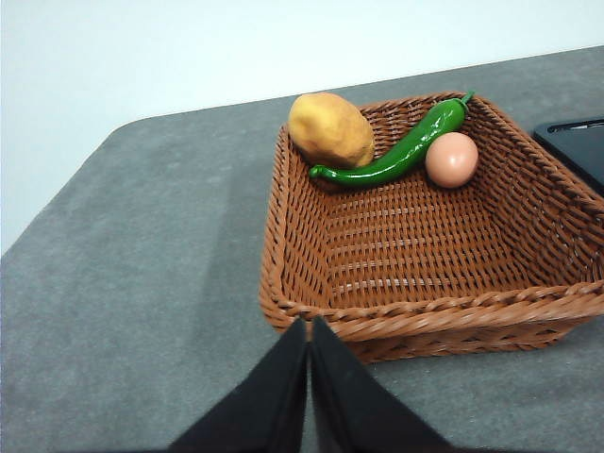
| true width of the egg | 43 millimetres. |
| the tan potato width across | 79 millimetres. |
| straight-line distance the green chili pepper seen at (401, 154) to the tan potato seen at (330, 130) | 74 millimetres. |
| shallower of the wicker basket and the tan potato | The wicker basket. |
